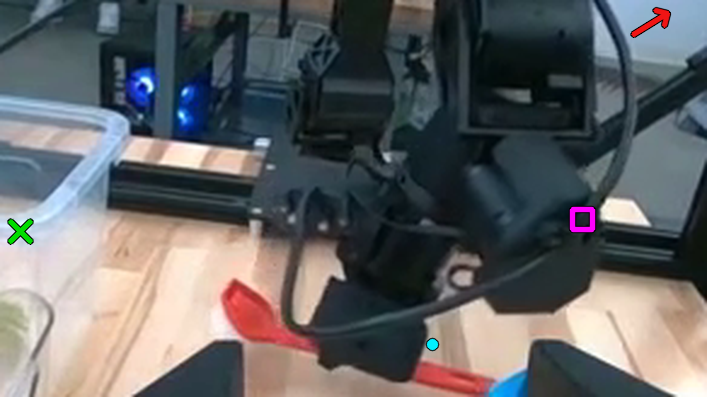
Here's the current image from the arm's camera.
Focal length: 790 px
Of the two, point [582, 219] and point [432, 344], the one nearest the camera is point [582, 219].
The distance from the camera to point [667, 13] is 397 centimetres.
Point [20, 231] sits 38 centimetres from the camera.
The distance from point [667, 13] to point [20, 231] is 407 centimetres.
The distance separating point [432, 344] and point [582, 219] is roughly 24 centimetres.
